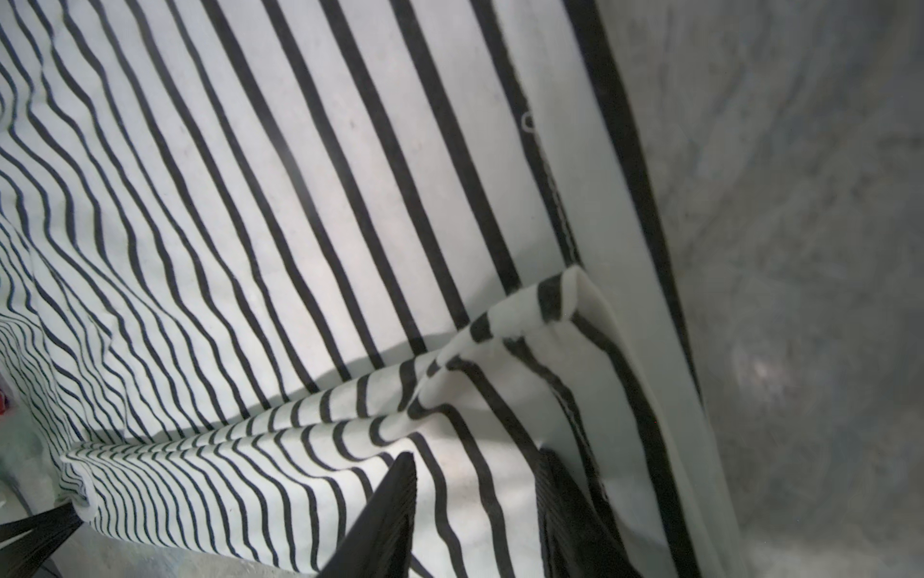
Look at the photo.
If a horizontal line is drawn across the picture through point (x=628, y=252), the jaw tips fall below it.
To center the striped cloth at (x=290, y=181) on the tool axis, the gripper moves 5.6 cm to the left and 6.8 cm up.
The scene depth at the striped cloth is 10.3 cm.
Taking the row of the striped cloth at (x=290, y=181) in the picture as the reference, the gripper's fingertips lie below it.
